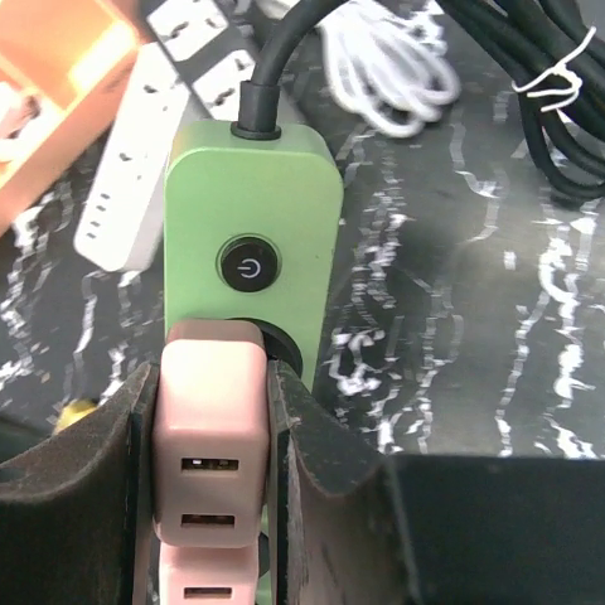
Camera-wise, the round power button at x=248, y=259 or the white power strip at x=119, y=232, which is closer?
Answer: The round power button is nearer the lens.
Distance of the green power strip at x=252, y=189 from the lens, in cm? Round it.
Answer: Its depth is about 13cm.
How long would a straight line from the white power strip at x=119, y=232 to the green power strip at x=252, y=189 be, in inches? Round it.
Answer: About 11in, straight-line.
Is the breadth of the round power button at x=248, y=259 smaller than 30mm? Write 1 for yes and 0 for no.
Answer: 1
